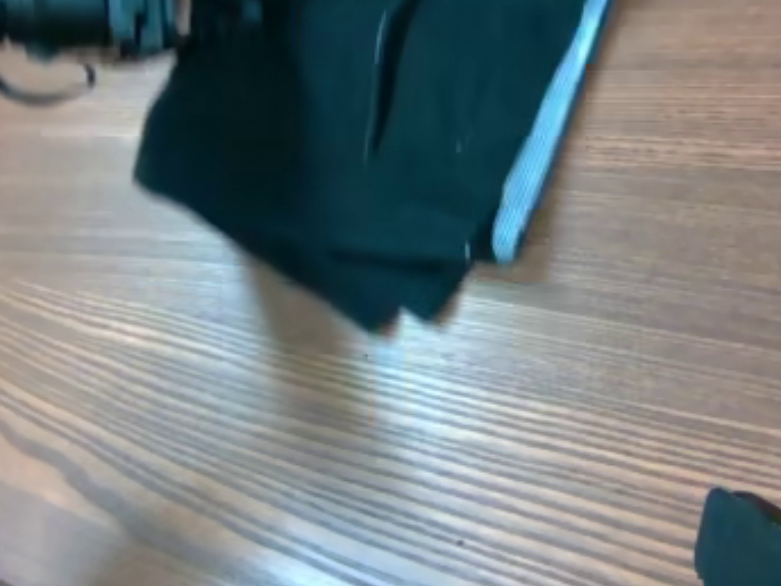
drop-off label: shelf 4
Is the black garment at pixel (368, 51) positioned less than 20 cm from the arm's fingertips? (yes/no)
No
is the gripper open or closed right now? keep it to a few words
can't tell from this view
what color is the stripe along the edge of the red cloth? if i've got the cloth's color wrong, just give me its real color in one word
black
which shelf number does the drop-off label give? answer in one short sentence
the drop-off label says shelf 4.
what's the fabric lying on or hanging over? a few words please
a wood-grain surface
